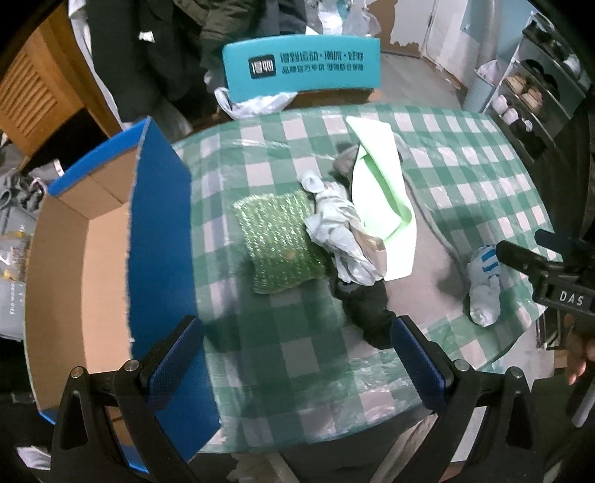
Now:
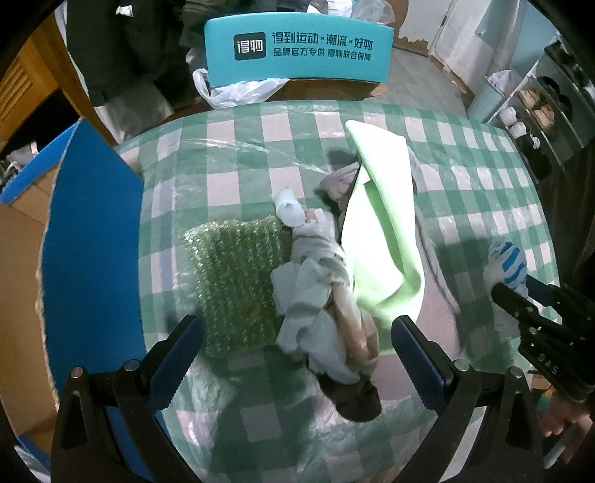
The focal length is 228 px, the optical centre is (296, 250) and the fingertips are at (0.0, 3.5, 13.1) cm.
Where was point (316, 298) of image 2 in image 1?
[340, 232]
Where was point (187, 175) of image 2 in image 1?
[230, 166]
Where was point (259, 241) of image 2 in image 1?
[291, 206]
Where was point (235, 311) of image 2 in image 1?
[277, 254]
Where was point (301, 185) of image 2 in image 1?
[318, 169]
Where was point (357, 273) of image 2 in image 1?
[366, 219]
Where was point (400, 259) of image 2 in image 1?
[395, 204]
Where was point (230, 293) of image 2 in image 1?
[272, 241]
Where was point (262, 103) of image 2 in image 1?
[280, 112]
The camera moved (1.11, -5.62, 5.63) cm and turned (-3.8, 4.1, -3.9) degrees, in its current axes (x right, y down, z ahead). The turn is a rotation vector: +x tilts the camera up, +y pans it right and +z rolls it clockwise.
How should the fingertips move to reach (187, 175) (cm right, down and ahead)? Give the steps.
In image 1: (230, 166)
Lens distortion: large, but it has little effect on this depth
Without the rotation = (230, 166) rotated by (3.8, -4.1, 3.9) degrees = (217, 141)
Shift in y = 141 − 175 = -34 px
Pixels from centre = 141 − 250 = -109 px
Depth = (focal length × move down − pixels from centre × move ahead) ÷ shift = (228 × (-5.62) − (-109) × 5.63) ÷ (-34) = (-1281.36 − (-613.67)) ÷ (-34) = -667.69 ÷ (-34) = 19.6 cm
Right of the camera ≈ -10.5 cm
Down from the camera ≈ -7.2 cm
From the fingertips = (right, down, depth) − fingertips = (-10.5, -7.2, 19.6) − (0.0, 3.5, 13.1) = (-10.5, -10.7, 6.5) cm
Would closing now pinch that exact spot? no
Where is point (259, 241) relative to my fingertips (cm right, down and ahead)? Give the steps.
In image 1: (291, 206)
Lens distortion: small
Without the rotation = (291, 206) rotated by (3.8, -4.1, 3.9) degrees = (278, 189)
Shift in y = 189 − 241 = -52 px
Pixels from centre = 189 − 250 = -61 px
Depth = (focal length × move down − pixels from centre × move ahead) ÷ shift = (228 × (-5.62) − (-61) × 5.63) ÷ (-52) = (-1281.36 − (-343.43)) ÷ (-52) = -937.93 ÷ (-52) = 18.0 cm
Right of the camera = (x − centre x) × depth ÷ focal length = (259 − 296) × 18.0 ÷ 228 = -2.9 cm
Down from the camera = (y − centre y) × depth ÷ focal length = (241 − 250) × 18.0 ÷ 228 = -0.7 cm
From the fingertips = (right, down, depth) − fingertips = (-2.9, -0.7, 18.0) − (0.0, 3.5, 13.1) = (-2.9, -4.2, 4.9) cm
Would closing now pinch that exact spot? no
